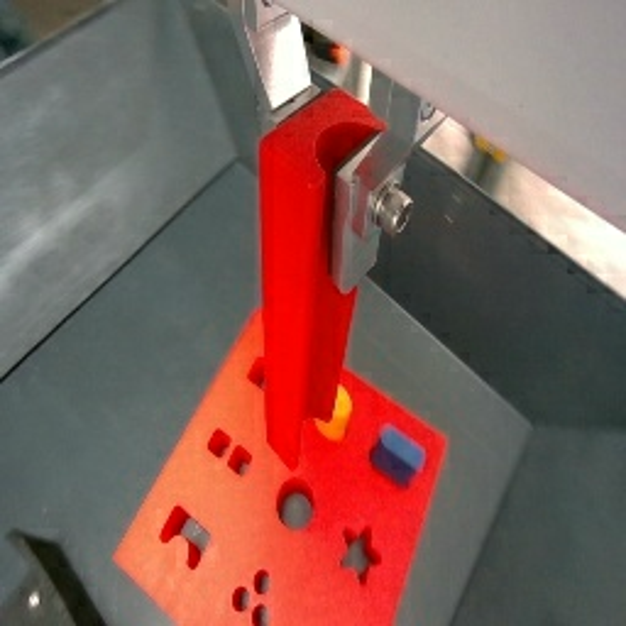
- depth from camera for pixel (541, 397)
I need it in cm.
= 41.8
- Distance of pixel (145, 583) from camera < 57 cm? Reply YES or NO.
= YES
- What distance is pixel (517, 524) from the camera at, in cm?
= 38.0
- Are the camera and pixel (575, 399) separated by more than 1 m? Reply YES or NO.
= NO
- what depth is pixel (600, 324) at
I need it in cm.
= 35.0
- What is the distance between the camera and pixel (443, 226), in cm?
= 41.7
